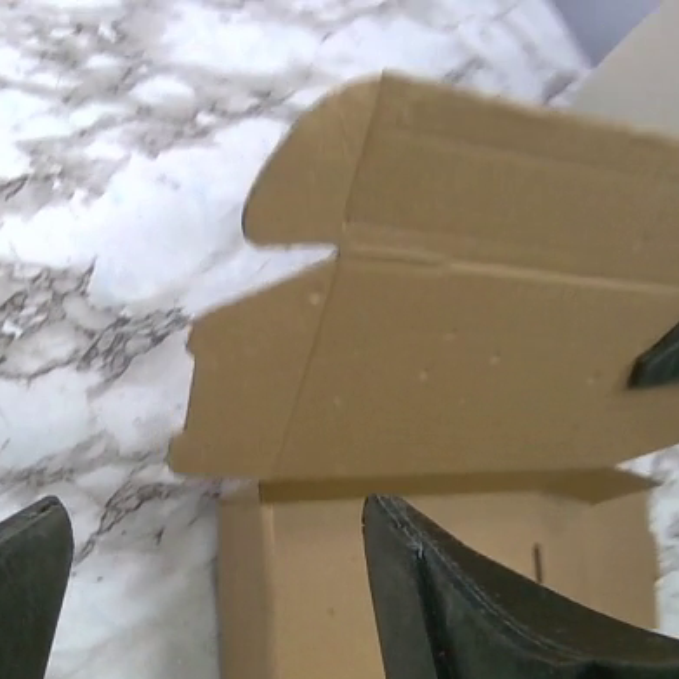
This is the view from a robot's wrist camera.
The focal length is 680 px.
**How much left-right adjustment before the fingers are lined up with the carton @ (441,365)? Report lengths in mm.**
75 to the right

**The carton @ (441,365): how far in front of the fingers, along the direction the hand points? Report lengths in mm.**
86

